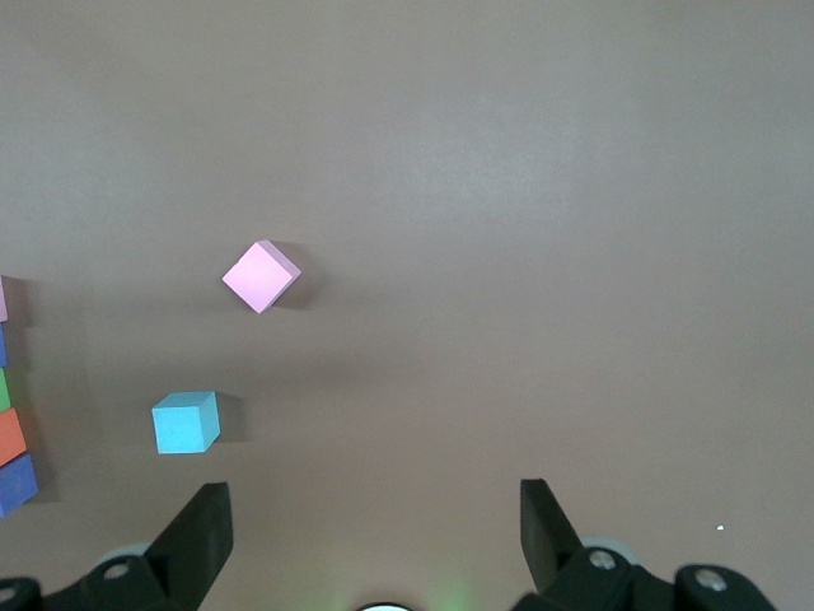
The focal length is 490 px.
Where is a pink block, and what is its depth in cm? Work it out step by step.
Position in the image: (263, 273)
Edge pixels: (243, 257), (280, 295)
Size in the image = √((280 - 243)² + (295 - 257)²) = 53 px
Actual size ≈ 6.1 cm
Distance = focal length · actual size / size in the image = 490 · 6.1 / 53 = 56.4 cm
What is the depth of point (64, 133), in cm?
59.9
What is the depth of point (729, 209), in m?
0.627
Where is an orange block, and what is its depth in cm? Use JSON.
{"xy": [13, 444], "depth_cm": 64.4}
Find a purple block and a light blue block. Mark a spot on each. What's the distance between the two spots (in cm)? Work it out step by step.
Purple block: at (20, 486), depth ≈ 64.7 cm
Light blue block: at (185, 419), depth ≈ 60.5 cm
Gap across the image ≈ 25.8 cm
Depth gap = 64.7 - 60.5 = 4.2 cm
Distance = √(gap across the image² + depth gap²) = √(25.8² + 4.2²) = 26.1 cm
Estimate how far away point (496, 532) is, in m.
0.705
